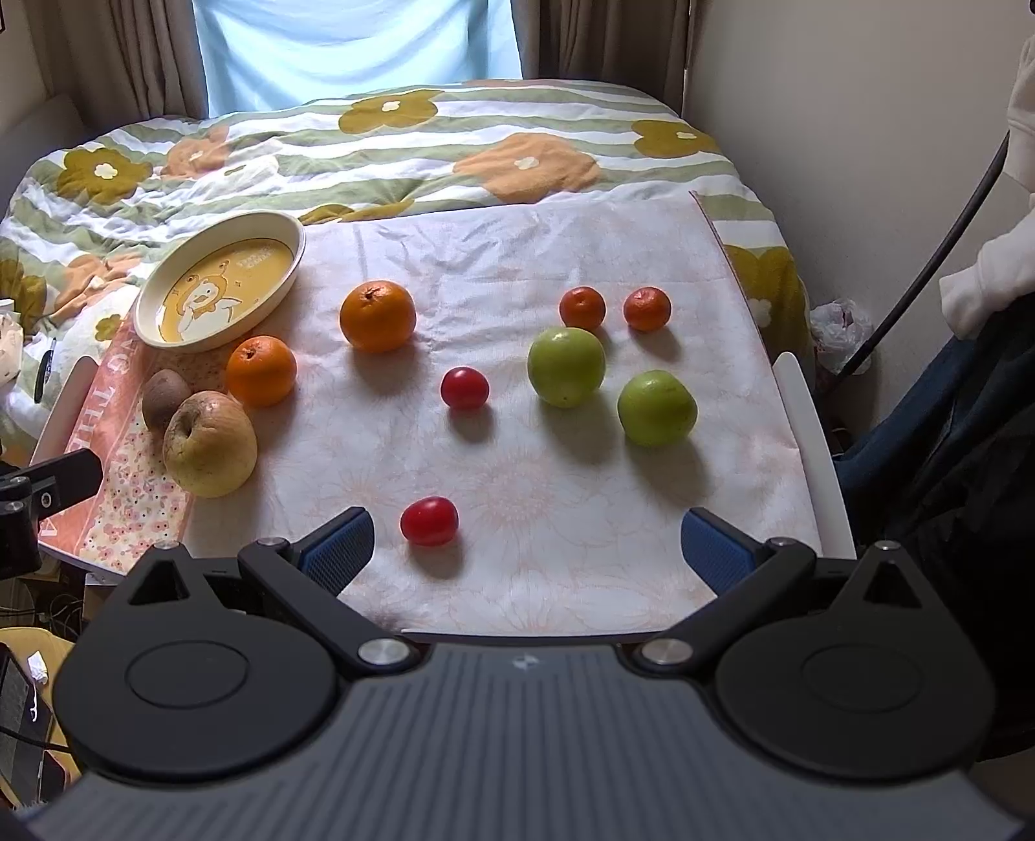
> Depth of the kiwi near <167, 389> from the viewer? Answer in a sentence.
The camera is 30.8 cm from the kiwi near <167, 389>.
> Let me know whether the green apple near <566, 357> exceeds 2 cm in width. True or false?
true
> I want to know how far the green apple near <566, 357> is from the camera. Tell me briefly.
Roughly 31.4 cm from the viewpoint.
